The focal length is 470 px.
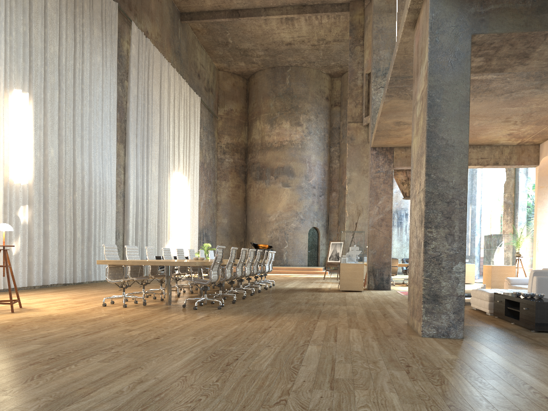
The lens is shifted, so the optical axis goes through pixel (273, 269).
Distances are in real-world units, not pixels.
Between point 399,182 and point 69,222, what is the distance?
1467 cm

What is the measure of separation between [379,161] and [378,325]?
7705 millimetres

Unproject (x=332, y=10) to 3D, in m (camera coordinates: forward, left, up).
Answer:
(19.80, -2.47, 10.87)

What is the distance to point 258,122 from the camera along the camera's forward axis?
27.2 meters

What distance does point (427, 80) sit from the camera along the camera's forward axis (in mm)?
5093

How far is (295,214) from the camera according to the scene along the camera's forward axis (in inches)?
1046

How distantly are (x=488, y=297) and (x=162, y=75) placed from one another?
15754 millimetres

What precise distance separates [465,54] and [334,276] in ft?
54.0

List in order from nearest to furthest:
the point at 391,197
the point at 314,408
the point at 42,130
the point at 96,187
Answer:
1. the point at 314,408
2. the point at 42,130
3. the point at 391,197
4. the point at 96,187

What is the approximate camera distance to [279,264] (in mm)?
26669

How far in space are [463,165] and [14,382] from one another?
4.62 meters

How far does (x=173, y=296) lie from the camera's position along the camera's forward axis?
985 cm

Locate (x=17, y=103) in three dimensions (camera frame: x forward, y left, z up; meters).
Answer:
(10.32, 5.62, 3.64)

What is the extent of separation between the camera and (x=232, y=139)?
27669 mm

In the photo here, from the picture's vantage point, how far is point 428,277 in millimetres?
5136

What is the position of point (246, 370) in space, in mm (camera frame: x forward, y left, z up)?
(3518, 202, -759)

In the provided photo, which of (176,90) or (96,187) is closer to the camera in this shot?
(96,187)

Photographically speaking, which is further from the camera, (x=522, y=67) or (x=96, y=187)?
(x=96, y=187)

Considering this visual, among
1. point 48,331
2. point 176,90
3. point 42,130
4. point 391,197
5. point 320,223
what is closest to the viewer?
point 48,331

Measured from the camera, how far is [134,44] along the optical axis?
52.1ft

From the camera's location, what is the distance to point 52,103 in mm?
11555

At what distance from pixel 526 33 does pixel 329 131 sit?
23.5 m

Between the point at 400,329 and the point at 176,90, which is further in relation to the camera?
the point at 176,90
